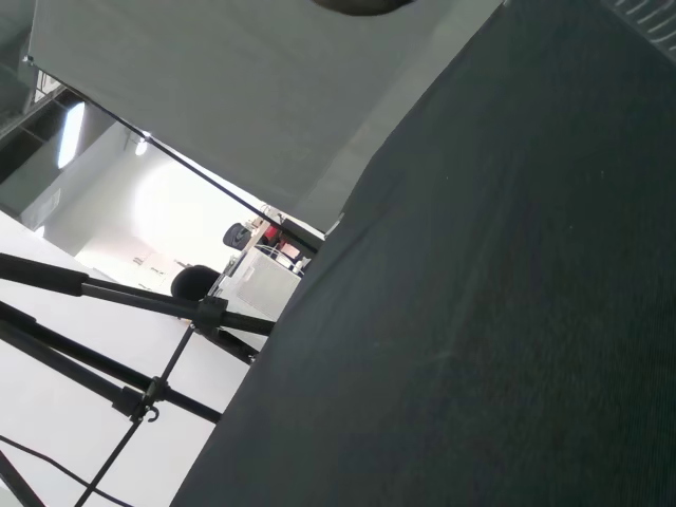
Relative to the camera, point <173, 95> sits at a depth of 2.20 metres.
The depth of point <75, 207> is 7.10 metres.
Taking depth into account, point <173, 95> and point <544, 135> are 2.06 metres apart.
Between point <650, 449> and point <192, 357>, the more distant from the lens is point <192, 357>.
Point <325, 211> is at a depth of 2.49 metres.
